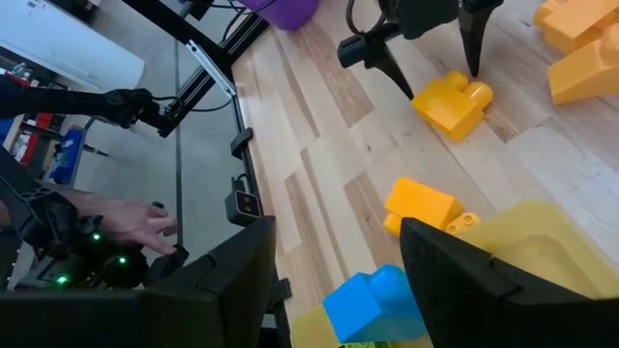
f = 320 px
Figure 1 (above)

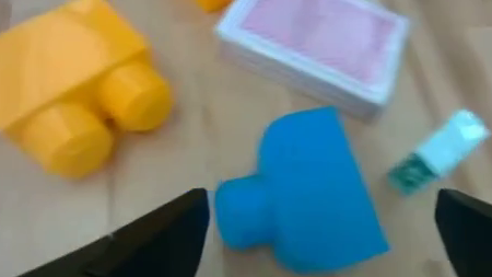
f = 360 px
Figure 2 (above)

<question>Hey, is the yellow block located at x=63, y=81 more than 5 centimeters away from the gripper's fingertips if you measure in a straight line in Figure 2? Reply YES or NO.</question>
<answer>YES</answer>
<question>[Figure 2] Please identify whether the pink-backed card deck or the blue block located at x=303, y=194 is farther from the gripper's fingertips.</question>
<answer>the pink-backed card deck</answer>
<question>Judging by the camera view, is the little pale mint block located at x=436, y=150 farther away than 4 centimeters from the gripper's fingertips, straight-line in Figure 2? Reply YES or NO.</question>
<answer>YES</answer>
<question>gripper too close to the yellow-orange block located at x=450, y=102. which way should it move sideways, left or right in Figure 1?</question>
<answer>left</answer>
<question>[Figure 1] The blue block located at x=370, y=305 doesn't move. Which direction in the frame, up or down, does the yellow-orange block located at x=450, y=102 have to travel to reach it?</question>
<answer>down</answer>
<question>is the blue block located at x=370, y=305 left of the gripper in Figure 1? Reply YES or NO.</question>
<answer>NO</answer>
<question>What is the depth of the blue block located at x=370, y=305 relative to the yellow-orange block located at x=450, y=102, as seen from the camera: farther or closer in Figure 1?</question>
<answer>closer</answer>
